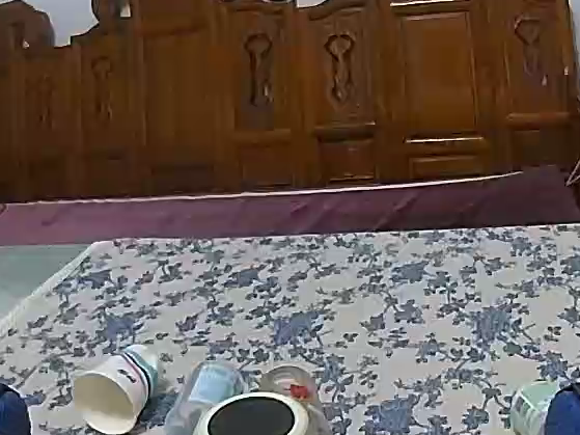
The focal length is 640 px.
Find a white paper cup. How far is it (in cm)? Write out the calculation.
Location: (115, 389)
Edge pixels: (103, 362), (137, 424)
Span in pixels = √((137 − 103)² + (424 − 362)²) = 71 px
Actual span ≈ 6.7 cm
Depth = focal length × actual span ÷ span in pixels = 640 × 6.7 ÷ 71 = 60.4 cm
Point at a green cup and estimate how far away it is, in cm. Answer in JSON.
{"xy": [530, 413], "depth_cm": 46.8}
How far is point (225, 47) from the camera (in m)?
1.700
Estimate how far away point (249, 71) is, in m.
1.689
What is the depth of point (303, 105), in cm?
165.8
